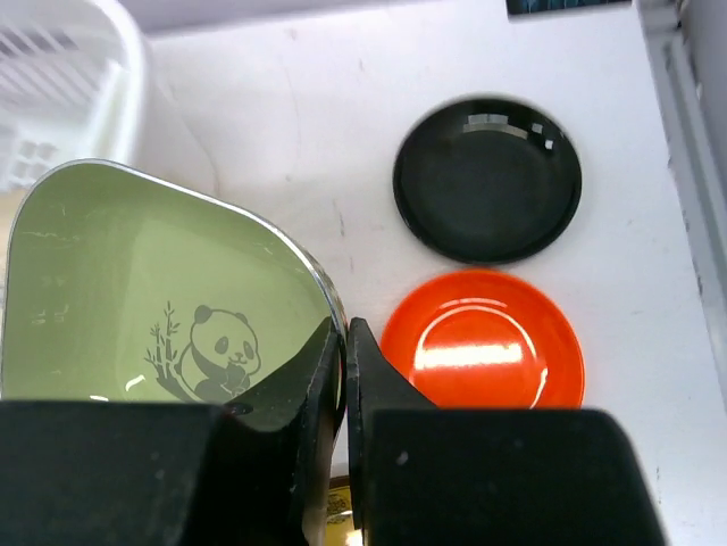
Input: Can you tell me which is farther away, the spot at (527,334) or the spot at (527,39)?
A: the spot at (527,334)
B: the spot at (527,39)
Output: B
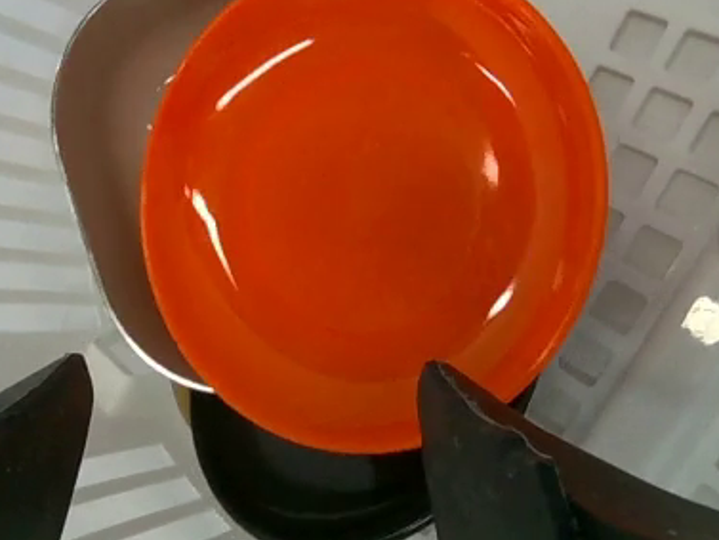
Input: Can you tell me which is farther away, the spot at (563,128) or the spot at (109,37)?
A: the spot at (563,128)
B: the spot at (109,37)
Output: B
